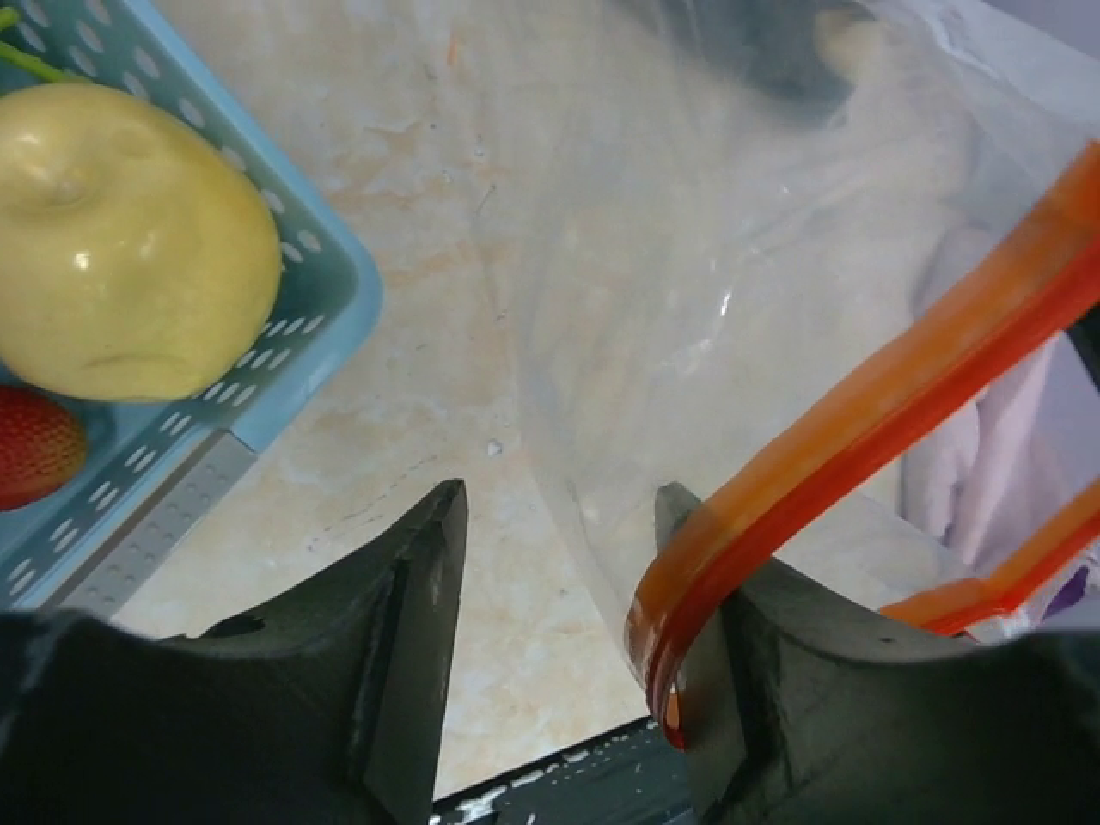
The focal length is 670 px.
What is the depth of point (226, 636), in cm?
7.0
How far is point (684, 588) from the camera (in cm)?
9.6
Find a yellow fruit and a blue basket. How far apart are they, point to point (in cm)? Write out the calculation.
Yellow fruit: pixel (140, 244), depth ≈ 14.7 cm
Blue basket: pixel (78, 549), depth ≈ 17.8 cm
Gap in the image plane ≈ 8.2 cm
Depth gap = 17.8 - 14.7 = 3.1 cm
Straight-line distance = √(gap in the image plane² + depth gap²) = √(8.2² + 3.1²) = 8.8 cm
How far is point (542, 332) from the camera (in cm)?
34.6
